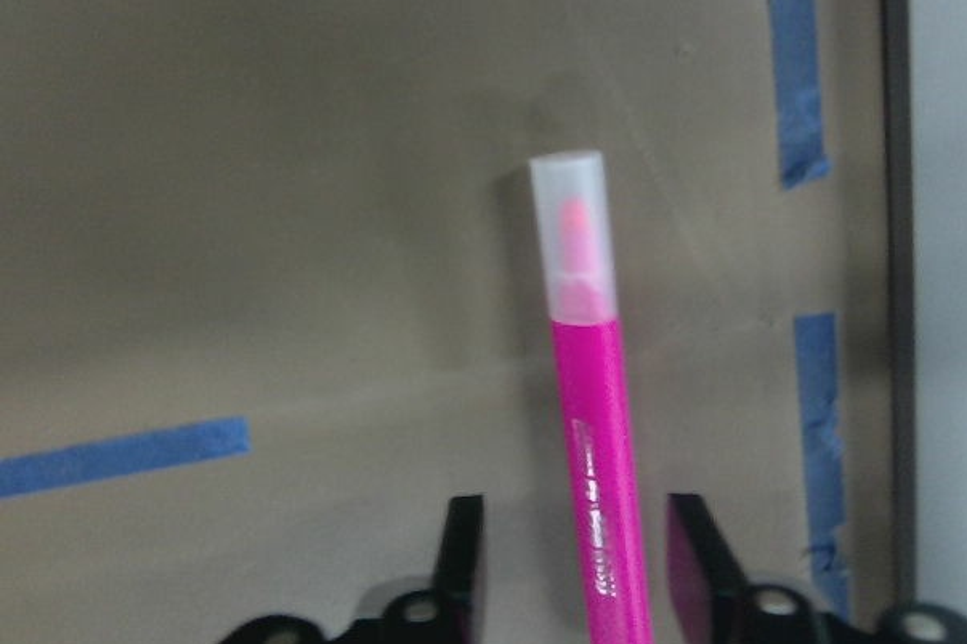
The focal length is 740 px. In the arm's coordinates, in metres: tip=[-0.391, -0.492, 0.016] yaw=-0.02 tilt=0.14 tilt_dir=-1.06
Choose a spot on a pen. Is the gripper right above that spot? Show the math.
Pen: pixel (568, 181)
Going straight down, the gripper lands at: (559, 476)
Error right in the picture: about 0.001 m
Error up in the picture: about 0.075 m
Picture right, in the arm's axes = (cos(yaw), sin(yaw)) = (cos(-0.02), sin(-0.02)) = (1.000, -0.020)
Picture up, in the arm's axes = (-sin(yaw), cos(yaw)) = (0.020, 1.000)
Move = error right * picture right + error up * picture up = 0.001 * (1.000, -0.020) + 0.075 * (0.020, 1.000) = (0.003, 0.075) m
Target = tip + move = (-0.391, -0.492) + (0.003, 0.075) = (-0.388, -0.417) m
Length of the move = sqrt(0.003^2 + 0.075^2) = 0.075 m
Lined up (within 0.02 m)? 0.075 >= 0.02, so no
